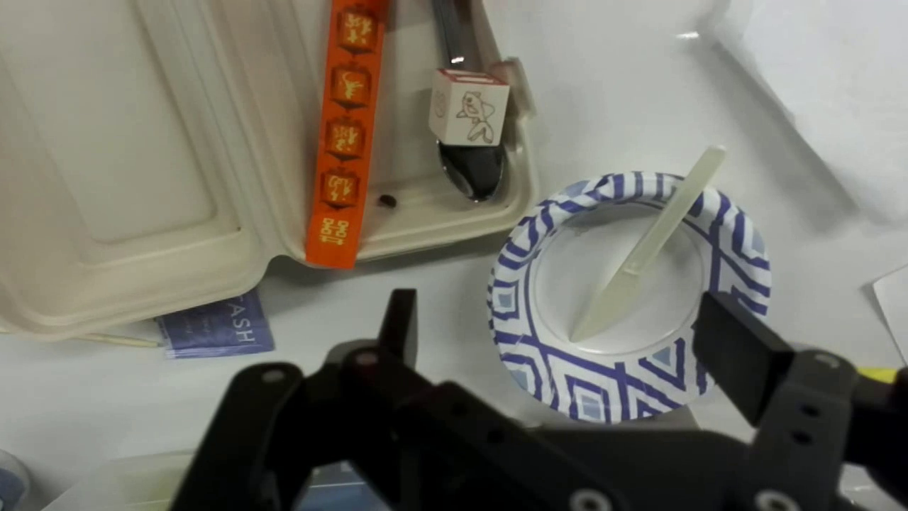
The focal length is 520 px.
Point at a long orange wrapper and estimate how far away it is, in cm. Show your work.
Location: (335, 215)
Edge pixels: (321, 128), (372, 135)
Span in the image = √((372 − 321)² + (135 − 128)²) = 51 px
Physical span ≈ 2.7 cm
Distance from the camera = focal length × physical span ÷ span in the image = 520 × 2.7 ÷ 51 = 27.5 cm
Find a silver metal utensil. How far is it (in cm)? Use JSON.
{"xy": [471, 164], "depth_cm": 27.2}
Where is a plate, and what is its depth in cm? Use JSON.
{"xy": [619, 377], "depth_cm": 32.5}
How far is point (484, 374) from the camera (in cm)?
35.7
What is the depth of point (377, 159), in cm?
29.9
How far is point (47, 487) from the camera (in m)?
0.429
